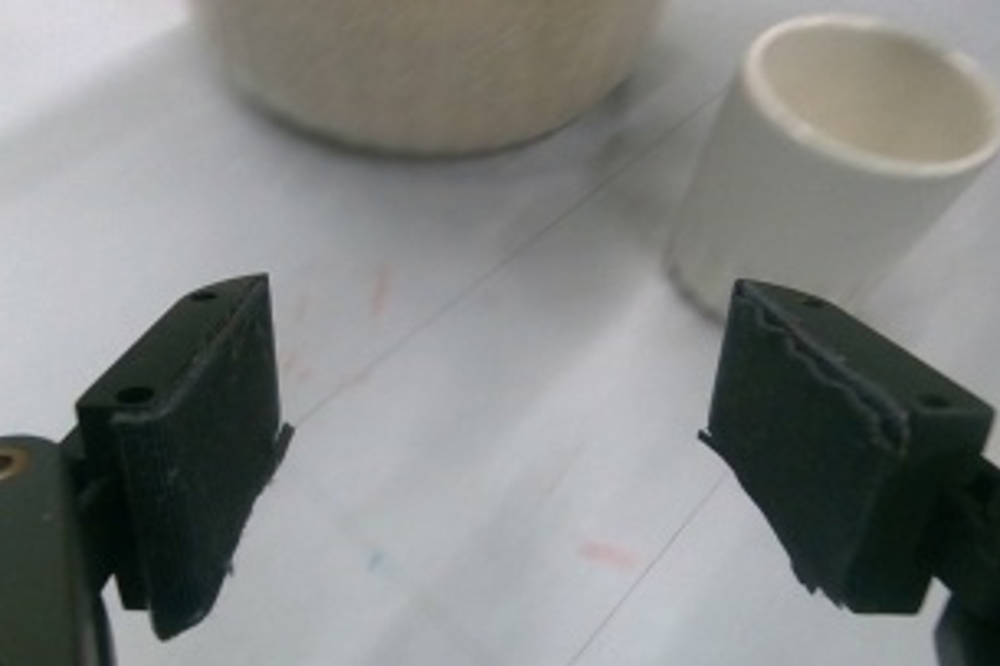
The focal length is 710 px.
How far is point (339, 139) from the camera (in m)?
0.242
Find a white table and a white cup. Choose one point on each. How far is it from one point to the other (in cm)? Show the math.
White table: at (1, 198), depth ≈ 23.1 cm
White cup: at (837, 165), depth ≈ 16.2 cm
Offset across the image ≈ 23.6 cm
Depth offset = 23.1 - 16.2 = 6.9 cm
Total distance = √(offset across the image² + depth offset²) = √(23.6² + 6.9²) = 24.6 cm
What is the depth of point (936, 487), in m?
0.077
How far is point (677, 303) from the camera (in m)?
0.225
